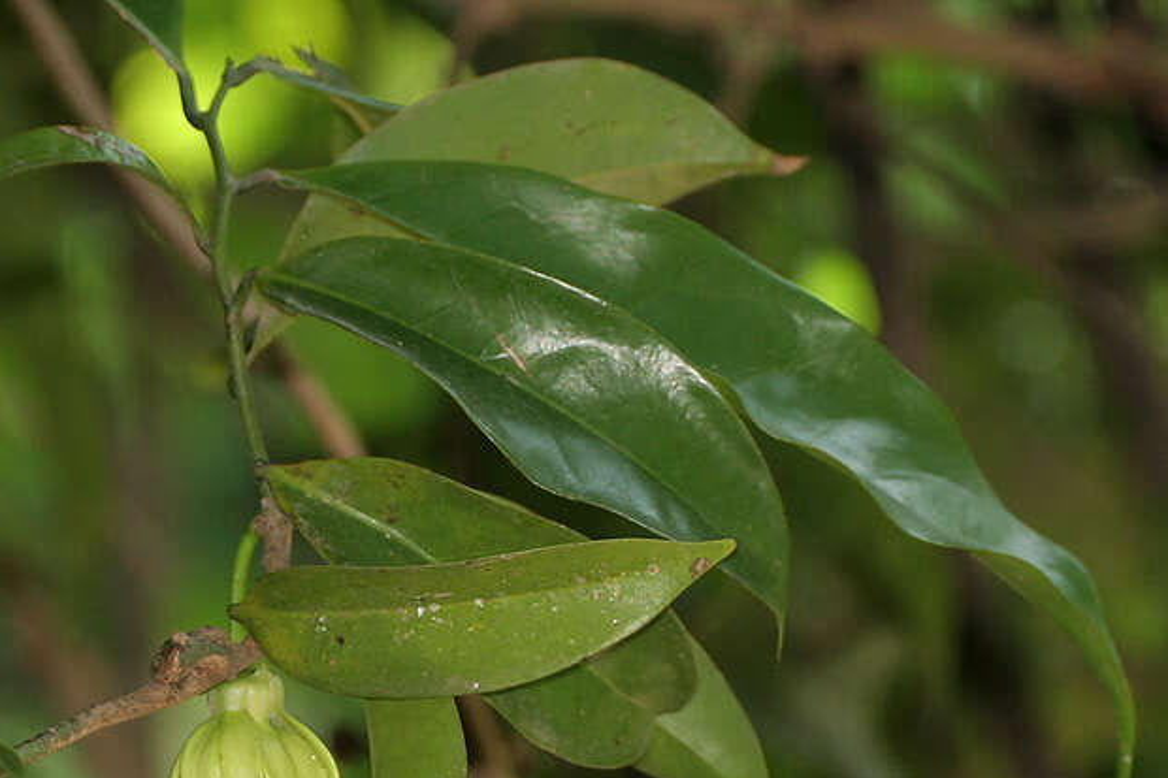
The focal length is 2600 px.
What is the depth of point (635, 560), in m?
0.373
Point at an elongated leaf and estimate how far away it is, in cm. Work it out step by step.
Location: (760, 360)
Opposite edges: (336, 168), (1133, 705)
Span in pixels = √((1133 − 336)² + (705 − 168)²) = 961 px
Real span ≈ 15.1 cm
Depth = focal length × real span ÷ span in pixels = 2600 × 15.1 ÷ 961 = 40.9 cm
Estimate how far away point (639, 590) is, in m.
0.372
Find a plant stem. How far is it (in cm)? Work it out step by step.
Location: (219, 251)
Opposite edges: (185, 74), (257, 462)
Span in pixels = √((257 − 185)² + (462 − 74)²) = 395 px
Real span ≈ 6.3 cm
Depth = focal length × real span ÷ span in pixels = 2600 × 6.3 ÷ 395 = 41.5 cm
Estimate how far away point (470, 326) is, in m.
0.399
